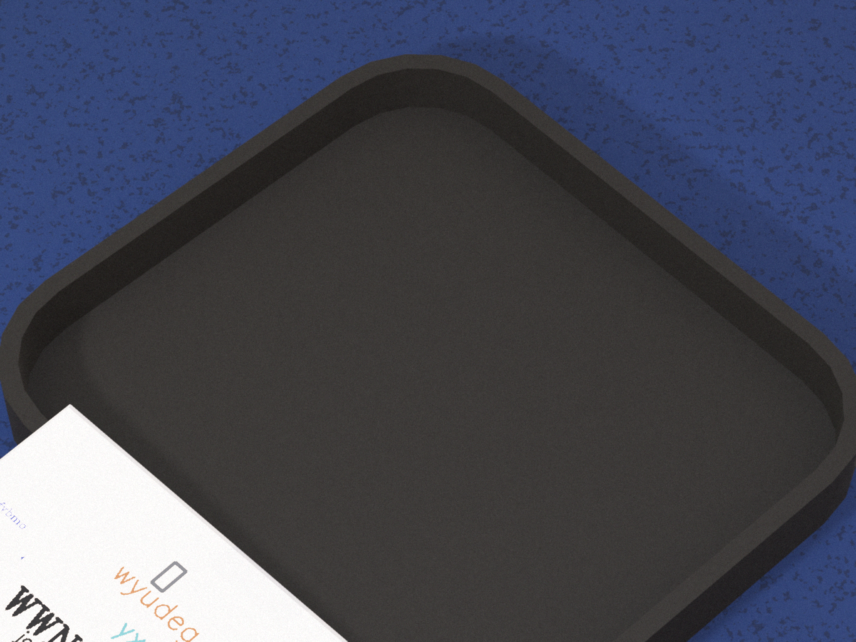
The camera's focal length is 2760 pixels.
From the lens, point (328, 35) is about seventy-seven centimetres away.
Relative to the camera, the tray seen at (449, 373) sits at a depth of seventy centimetres.
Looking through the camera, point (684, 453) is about sixty-nine centimetres away.
